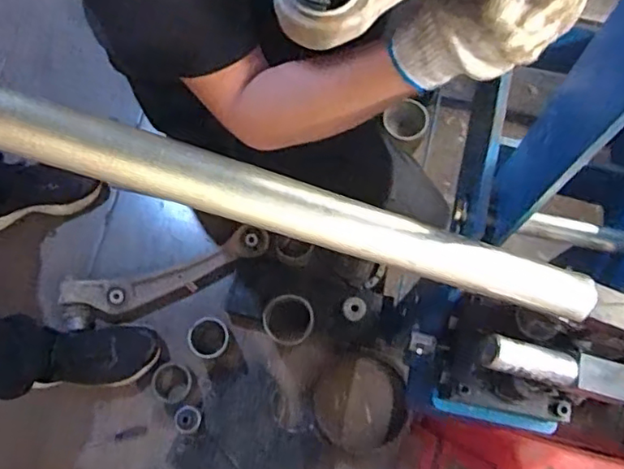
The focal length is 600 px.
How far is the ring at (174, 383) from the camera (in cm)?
106.1
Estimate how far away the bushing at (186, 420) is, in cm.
102.3
